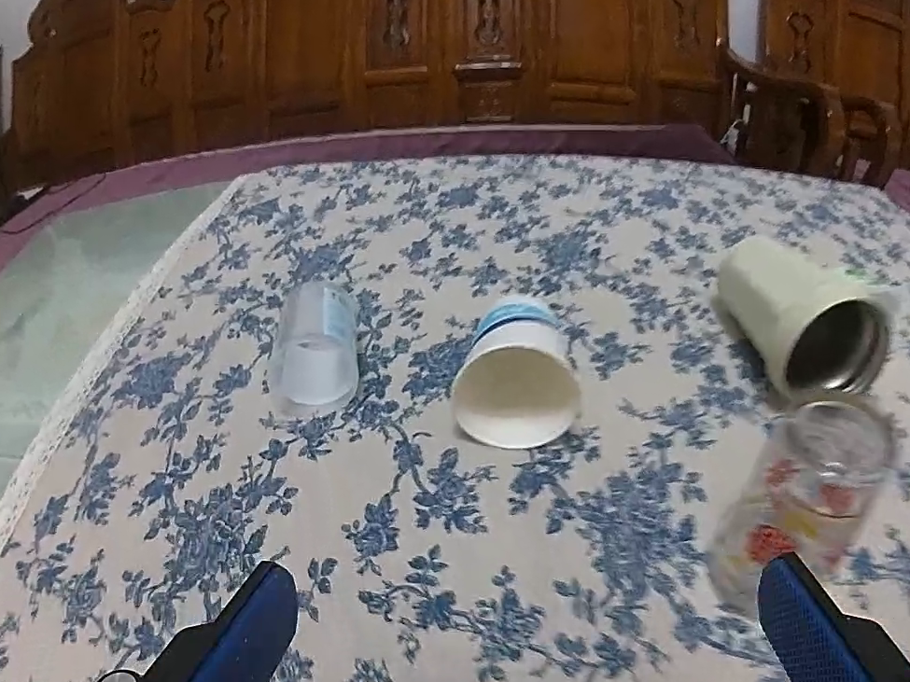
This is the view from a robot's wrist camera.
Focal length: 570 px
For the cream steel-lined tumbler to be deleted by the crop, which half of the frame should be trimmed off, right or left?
right
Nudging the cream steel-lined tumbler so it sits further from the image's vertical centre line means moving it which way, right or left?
right
